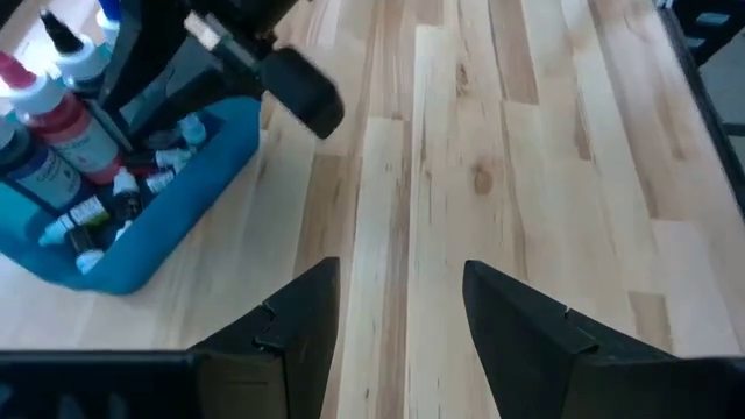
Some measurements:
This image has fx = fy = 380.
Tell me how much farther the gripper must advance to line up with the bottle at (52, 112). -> ~0.147 m
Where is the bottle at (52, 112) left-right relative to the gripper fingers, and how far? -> 0.216 m left
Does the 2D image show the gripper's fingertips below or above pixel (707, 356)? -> above
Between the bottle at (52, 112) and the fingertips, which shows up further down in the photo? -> the fingertips
